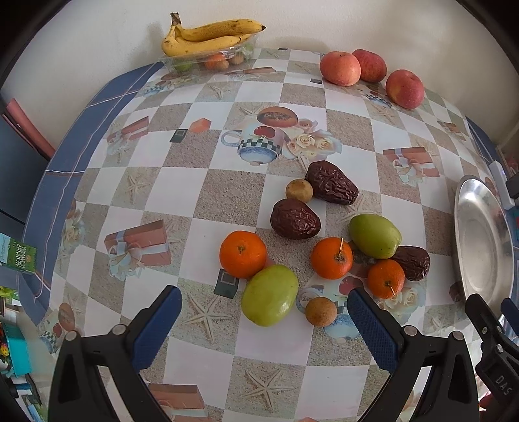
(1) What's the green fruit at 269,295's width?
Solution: 49 mm
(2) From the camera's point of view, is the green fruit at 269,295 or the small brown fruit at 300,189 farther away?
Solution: The small brown fruit
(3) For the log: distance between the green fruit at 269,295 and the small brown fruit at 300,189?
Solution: 96 mm
